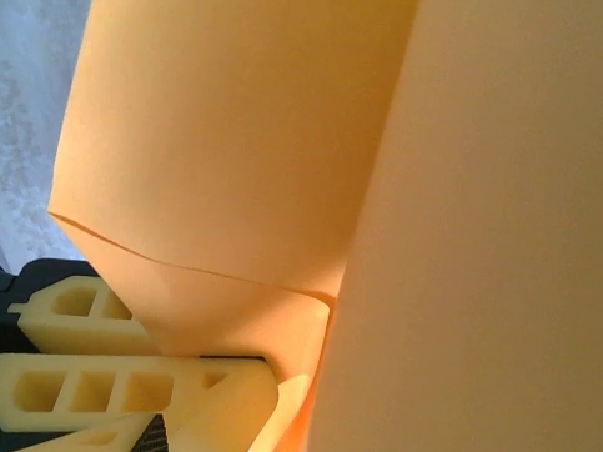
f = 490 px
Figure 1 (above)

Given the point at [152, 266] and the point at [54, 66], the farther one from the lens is the point at [54, 66].
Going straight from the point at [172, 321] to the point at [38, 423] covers 3.4 cm.
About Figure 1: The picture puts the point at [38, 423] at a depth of 9.4 cm.
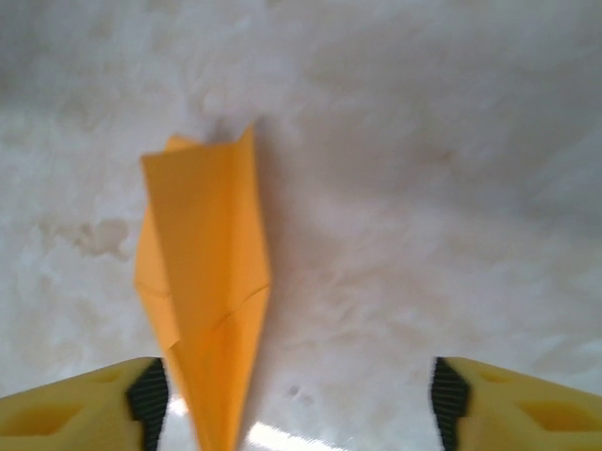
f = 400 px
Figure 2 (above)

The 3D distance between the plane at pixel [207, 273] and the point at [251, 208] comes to 4.3 cm.
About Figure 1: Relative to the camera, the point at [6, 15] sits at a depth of 23.2 cm.
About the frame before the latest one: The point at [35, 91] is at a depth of 24.0 cm.
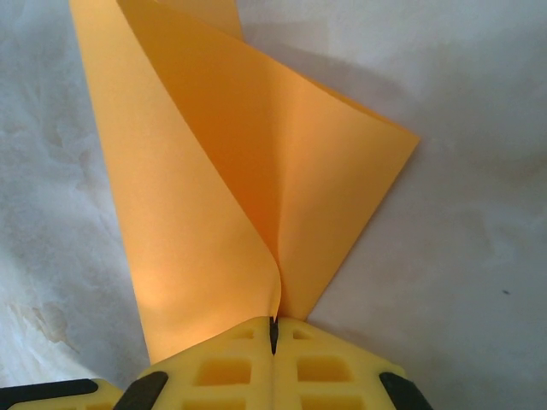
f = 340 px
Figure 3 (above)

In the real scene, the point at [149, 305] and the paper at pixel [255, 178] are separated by 6.7 cm, point to point.
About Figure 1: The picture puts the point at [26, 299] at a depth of 12.2 cm.
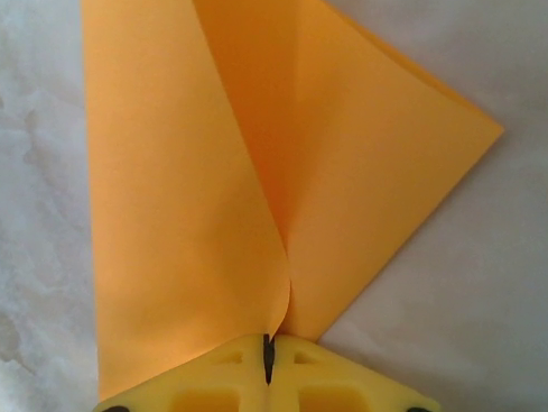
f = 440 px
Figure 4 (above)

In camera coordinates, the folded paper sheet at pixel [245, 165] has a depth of 8.4 cm.
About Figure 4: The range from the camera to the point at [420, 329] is 7.6 cm.
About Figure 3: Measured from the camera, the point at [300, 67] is 7.3 cm away.
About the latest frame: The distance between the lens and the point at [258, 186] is 8.4 cm.
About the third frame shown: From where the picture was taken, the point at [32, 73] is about 13.1 cm away.
